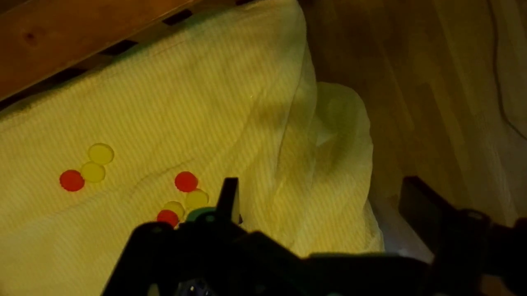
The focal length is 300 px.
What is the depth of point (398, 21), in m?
1.143
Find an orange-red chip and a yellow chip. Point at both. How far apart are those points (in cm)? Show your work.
Orange-red chip: pixel (72, 180), depth ~ 43.0 cm
Yellow chip: pixel (99, 151), depth ~ 41.9 cm
Difference across the image ~ 6.1 cm
Depth difference = 43.0 - 41.9 = 1.1 cm
Total distance = sqrt(difference across the image**2 + depth difference**2) = sqrt(6.1**2 + 1.1**2) = 6.2 cm
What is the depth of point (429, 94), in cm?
120.8
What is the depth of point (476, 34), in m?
1.155
